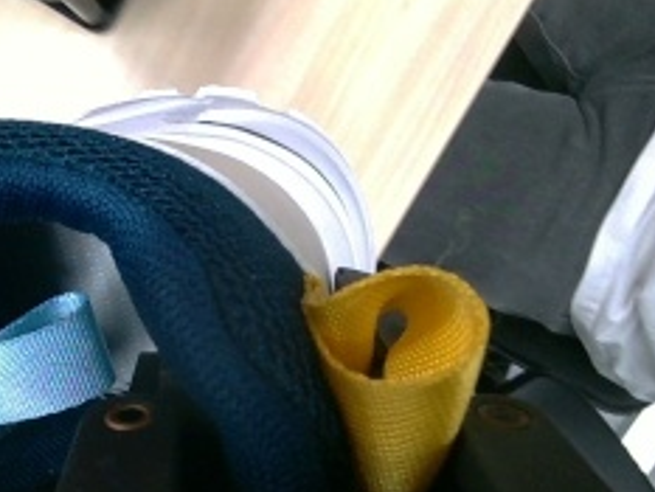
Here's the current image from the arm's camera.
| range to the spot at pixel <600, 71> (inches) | 22.9 |
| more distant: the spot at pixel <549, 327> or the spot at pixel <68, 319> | spot at pixel <549, 327> |
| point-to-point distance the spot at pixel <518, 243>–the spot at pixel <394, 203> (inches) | 6.1 |
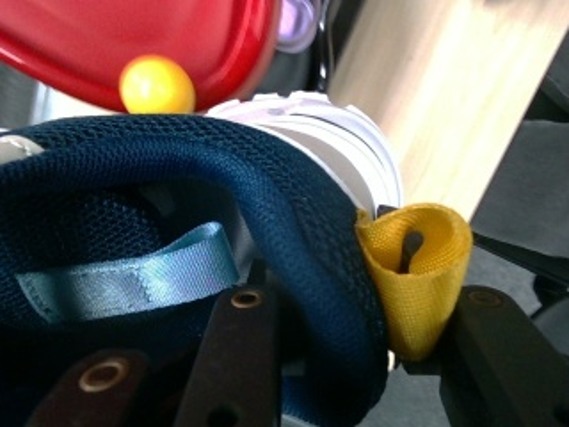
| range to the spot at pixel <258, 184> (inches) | 3.0 |
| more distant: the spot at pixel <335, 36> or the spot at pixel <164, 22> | spot at pixel <335, 36> |
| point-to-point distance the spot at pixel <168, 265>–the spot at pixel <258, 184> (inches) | 1.3 |
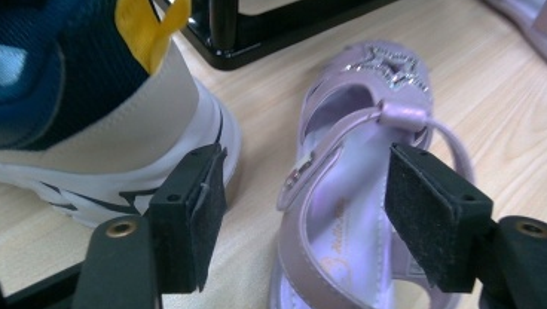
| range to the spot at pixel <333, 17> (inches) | 9.7 |
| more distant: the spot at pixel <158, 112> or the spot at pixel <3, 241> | spot at pixel <3, 241> |
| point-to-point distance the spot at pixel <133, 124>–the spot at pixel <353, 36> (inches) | 7.8 |
